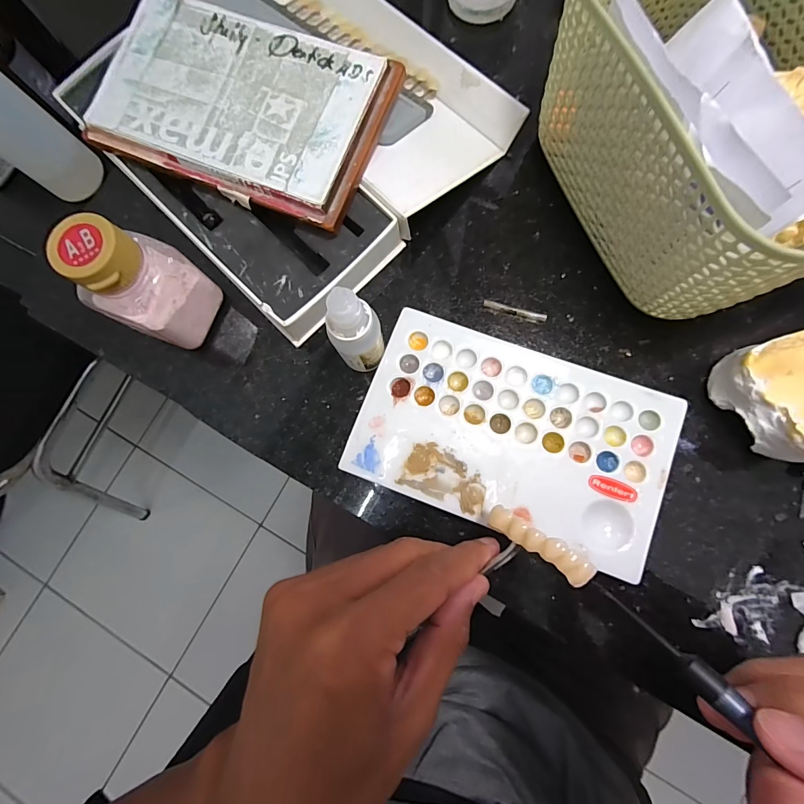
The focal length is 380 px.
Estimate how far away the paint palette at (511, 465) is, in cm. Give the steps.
Edges: (362, 401), (663, 501)
Actual span ≈ 16.5 cm
Span in pixels = √((663 - 362)² + (501 - 401)²) = 317 px
Distance = focal length × actual span / span in pixels = 380 × 16.5 / 317 = 19.8 cm
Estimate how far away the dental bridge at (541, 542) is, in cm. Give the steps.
Edges: (490, 508), (591, 580)
Actual span ≈ 5.1 cm
Span in pixels = √((591 - 490)² + (580 - 508)²) = 124 px
Distance = focal length × actual span / span in pixels = 380 × 5.1 / 124 = 15.6 cm
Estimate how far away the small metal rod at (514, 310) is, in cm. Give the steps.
Edges: (482, 303), (546, 320)
Actual span ≈ 3.7 cm
Span in pixels = √((546 - 482)² + (320 - 303)²) = 66 px
Distance = focal length × actual span / span in pixels = 380 × 3.7 / 66 = 21.3 cm
